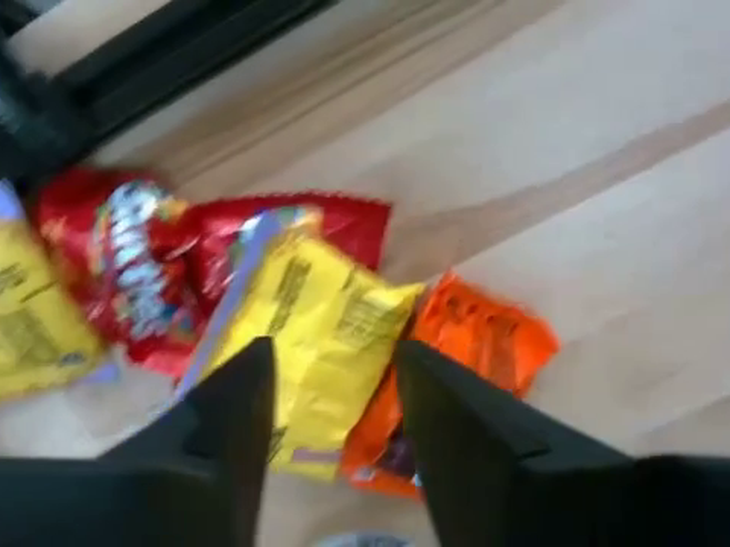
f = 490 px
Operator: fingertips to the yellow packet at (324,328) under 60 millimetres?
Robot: Yes.
